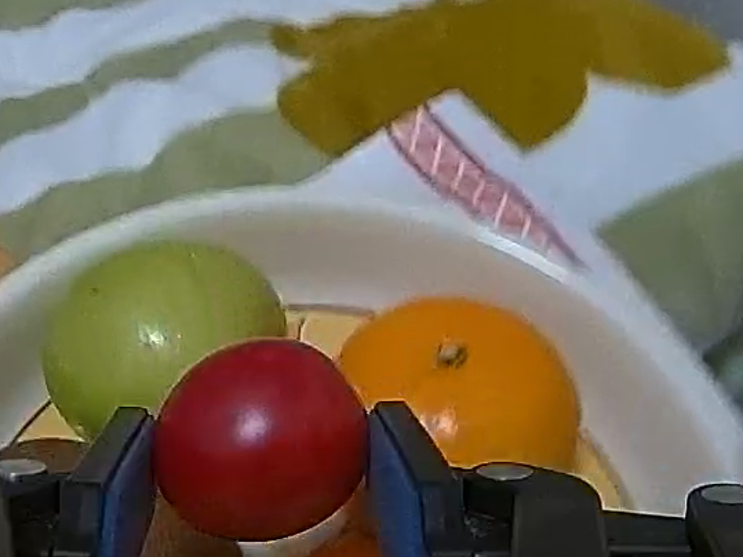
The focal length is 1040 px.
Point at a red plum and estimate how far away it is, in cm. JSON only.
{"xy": [261, 439], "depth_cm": 14.0}
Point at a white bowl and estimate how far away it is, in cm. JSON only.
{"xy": [647, 328], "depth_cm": 23.7}
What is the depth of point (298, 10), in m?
0.65
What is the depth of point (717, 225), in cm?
44.0
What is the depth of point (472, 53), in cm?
48.7
